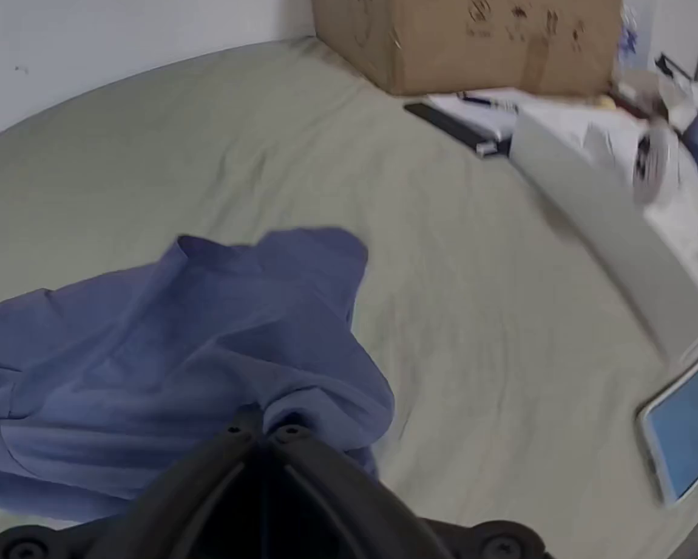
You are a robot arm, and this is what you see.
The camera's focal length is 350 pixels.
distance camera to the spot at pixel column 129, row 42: 69.2 centimeters
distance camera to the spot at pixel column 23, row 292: 22.3 centimeters
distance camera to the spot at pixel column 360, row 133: 39.0 centimeters
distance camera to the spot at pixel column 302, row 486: 6.8 centimeters
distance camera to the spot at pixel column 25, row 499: 10.9 centimeters
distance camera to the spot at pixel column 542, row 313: 23.1 centimeters
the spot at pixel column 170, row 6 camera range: 66.8 centimeters
